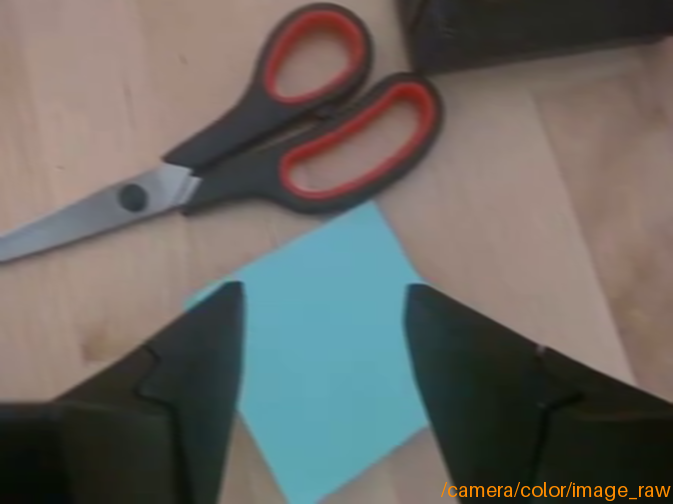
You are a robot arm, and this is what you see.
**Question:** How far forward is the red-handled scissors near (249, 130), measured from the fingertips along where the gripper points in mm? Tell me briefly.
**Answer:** Still 84 millimeters.

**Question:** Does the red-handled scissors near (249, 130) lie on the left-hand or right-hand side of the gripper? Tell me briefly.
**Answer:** Left.

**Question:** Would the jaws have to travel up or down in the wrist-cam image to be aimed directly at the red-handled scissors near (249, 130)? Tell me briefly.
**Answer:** Up, in the camera frame.

